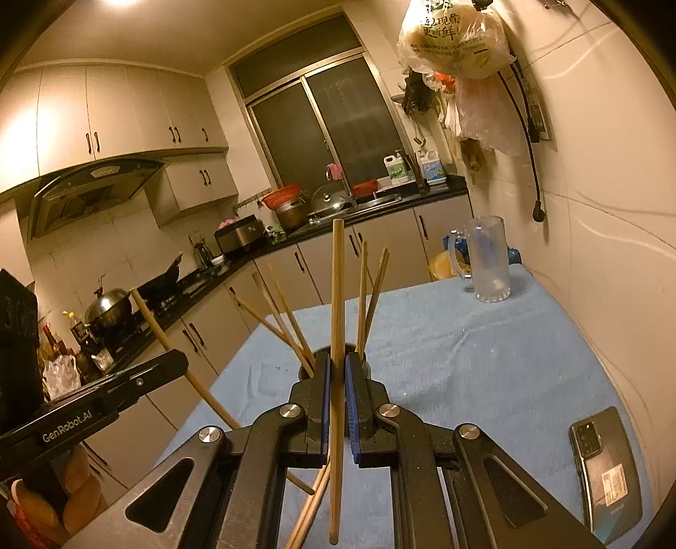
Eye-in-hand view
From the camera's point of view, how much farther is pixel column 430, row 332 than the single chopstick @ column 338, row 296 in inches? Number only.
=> 12
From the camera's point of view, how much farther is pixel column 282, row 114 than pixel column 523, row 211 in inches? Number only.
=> 45
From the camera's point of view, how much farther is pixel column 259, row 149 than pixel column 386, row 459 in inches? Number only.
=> 71
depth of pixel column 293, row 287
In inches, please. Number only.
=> 68
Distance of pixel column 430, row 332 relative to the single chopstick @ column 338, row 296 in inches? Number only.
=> 14
